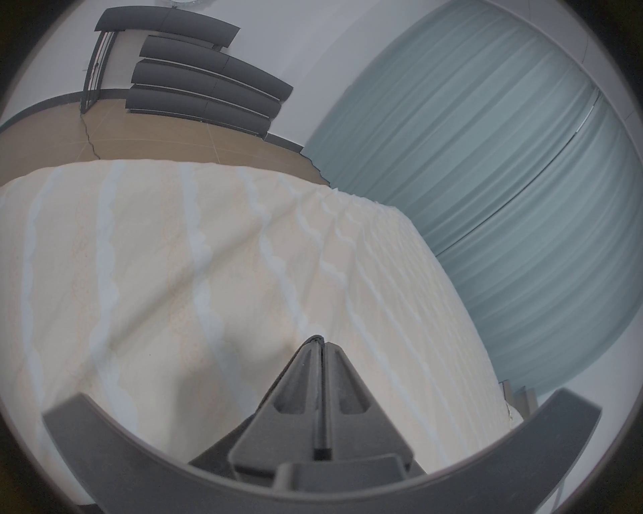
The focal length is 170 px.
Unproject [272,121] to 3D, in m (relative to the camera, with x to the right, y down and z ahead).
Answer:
(-0.446, -1.253, 1.321)

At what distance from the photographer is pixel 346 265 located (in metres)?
0.243

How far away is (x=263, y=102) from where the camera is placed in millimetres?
1087

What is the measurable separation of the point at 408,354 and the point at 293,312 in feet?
0.624

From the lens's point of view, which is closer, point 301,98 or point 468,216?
point 468,216

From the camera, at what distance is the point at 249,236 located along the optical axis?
16.5cm

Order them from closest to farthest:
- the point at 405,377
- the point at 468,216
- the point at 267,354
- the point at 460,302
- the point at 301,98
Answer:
the point at 267,354 < the point at 405,377 < the point at 460,302 < the point at 468,216 < the point at 301,98

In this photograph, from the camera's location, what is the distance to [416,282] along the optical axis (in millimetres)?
405

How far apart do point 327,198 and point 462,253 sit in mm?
1164

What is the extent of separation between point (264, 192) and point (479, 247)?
1.332 meters

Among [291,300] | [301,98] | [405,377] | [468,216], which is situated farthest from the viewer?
[301,98]

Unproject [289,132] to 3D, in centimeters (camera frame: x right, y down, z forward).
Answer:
(-31.5, -128.0, 154.2)

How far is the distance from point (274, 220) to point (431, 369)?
341 millimetres

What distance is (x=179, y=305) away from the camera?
9.5 cm

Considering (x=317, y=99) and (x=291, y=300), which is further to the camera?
(x=317, y=99)

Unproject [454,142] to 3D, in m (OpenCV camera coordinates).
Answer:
(0.942, -0.808, 0.888)

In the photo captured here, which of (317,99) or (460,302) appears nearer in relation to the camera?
(460,302)

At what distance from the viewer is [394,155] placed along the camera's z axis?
3.912 ft

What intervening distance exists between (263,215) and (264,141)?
1750mm

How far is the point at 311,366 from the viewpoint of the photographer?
0.070 m

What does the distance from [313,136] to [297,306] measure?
2.031 metres

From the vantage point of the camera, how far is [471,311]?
3.174 feet

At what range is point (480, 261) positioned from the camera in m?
0.913
